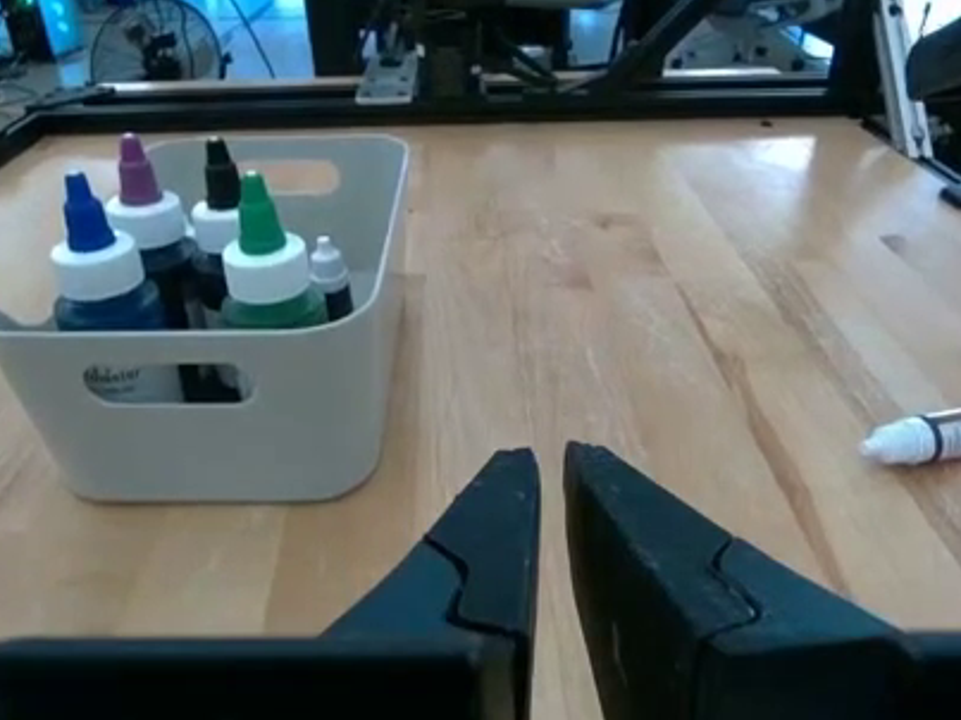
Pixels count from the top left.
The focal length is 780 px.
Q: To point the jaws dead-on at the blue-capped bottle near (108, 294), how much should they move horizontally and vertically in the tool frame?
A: left 5.2 in; down 0.8 in
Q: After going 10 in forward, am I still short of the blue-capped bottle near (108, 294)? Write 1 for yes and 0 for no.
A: 0
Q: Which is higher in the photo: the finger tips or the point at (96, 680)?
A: the finger tips
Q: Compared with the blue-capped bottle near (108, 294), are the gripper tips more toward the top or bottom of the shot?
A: bottom
